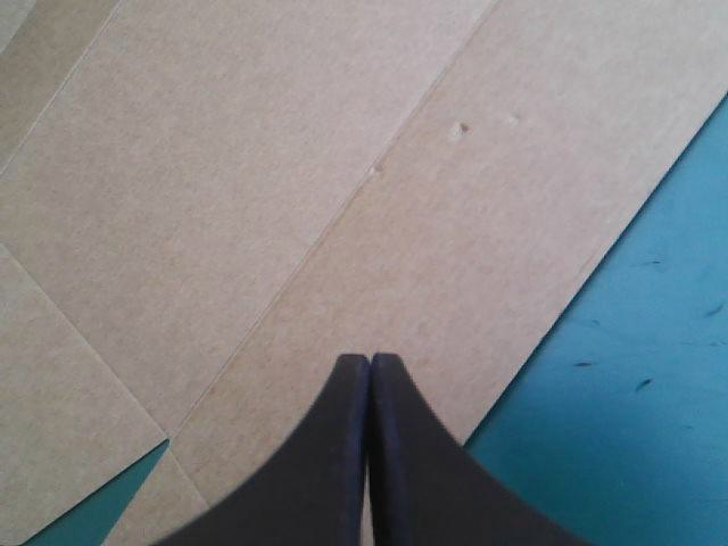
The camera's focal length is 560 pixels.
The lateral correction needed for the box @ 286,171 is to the left.
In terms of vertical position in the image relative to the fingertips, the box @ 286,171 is further up.
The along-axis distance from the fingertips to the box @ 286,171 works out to 0.155m.
